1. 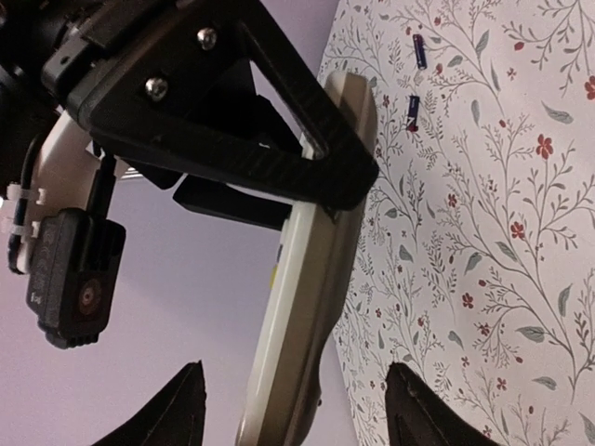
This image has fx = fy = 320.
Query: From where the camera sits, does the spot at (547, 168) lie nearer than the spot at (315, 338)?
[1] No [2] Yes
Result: [1] No
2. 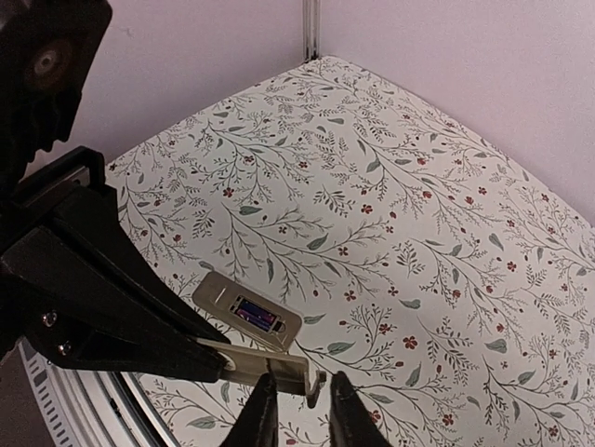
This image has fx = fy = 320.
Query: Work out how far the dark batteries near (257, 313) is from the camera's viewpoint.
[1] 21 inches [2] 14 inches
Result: [2] 14 inches
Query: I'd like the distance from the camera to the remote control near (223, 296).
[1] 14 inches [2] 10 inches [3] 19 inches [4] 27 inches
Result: [1] 14 inches
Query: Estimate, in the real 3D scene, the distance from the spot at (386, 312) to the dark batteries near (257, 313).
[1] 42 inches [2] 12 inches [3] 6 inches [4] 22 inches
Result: [3] 6 inches
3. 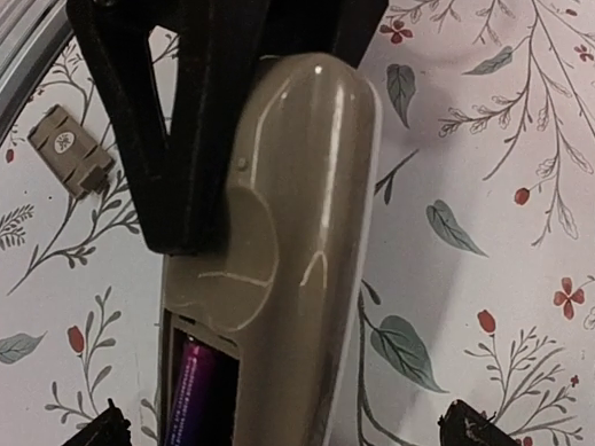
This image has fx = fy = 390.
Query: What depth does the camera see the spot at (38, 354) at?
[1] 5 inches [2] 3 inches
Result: [1] 5 inches
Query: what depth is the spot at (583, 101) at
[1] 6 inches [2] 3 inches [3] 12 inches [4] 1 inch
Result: [1] 6 inches
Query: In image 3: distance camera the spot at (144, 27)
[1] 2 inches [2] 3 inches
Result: [2] 3 inches
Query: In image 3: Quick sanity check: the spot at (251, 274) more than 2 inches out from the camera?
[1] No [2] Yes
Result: [2] Yes
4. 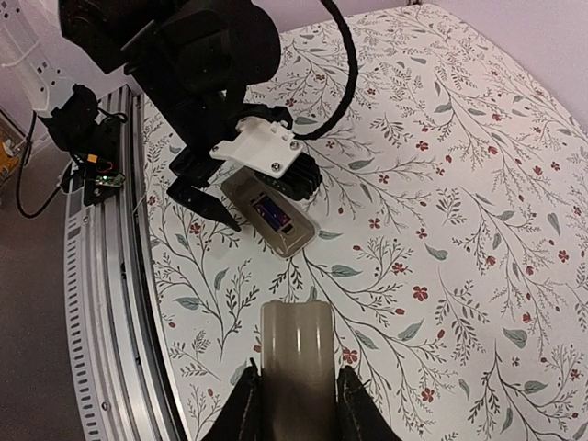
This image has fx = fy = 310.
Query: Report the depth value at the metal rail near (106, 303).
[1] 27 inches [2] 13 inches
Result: [2] 13 inches
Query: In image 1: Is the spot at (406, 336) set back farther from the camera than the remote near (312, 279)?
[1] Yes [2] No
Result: [1] Yes
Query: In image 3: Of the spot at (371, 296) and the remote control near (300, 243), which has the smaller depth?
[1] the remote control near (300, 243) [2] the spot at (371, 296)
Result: [1] the remote control near (300, 243)
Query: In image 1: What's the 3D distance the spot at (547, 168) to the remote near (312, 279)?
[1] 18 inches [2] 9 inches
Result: [2] 9 inches
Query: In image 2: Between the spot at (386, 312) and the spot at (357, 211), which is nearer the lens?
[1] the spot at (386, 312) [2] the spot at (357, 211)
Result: [1] the spot at (386, 312)
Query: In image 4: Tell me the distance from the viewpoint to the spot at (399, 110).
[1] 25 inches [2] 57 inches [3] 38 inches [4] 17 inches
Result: [4] 17 inches
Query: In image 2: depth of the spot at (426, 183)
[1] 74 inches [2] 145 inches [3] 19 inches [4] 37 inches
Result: [3] 19 inches
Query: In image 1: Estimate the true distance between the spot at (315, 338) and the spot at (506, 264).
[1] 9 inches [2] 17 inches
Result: [1] 9 inches
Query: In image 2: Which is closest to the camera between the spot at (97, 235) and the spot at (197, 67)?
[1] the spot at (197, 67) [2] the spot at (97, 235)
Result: [2] the spot at (97, 235)
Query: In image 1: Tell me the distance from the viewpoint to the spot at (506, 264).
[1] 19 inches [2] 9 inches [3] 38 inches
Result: [2] 9 inches
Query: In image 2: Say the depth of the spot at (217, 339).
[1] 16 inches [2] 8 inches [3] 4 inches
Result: [3] 4 inches
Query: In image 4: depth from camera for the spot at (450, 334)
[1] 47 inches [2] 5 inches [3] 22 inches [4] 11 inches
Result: [4] 11 inches
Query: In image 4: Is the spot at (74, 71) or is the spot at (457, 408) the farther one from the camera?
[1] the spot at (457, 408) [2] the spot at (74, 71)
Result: [2] the spot at (74, 71)
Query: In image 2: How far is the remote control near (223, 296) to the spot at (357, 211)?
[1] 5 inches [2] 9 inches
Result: [2] 9 inches
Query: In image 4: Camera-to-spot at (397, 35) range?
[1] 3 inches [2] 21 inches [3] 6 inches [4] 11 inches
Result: [2] 21 inches
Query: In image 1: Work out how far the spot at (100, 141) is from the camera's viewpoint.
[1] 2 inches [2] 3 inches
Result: [2] 3 inches
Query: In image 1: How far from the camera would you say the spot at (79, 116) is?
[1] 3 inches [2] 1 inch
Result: [1] 3 inches
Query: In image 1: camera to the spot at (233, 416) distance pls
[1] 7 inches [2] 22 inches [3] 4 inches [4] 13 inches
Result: [2] 22 inches
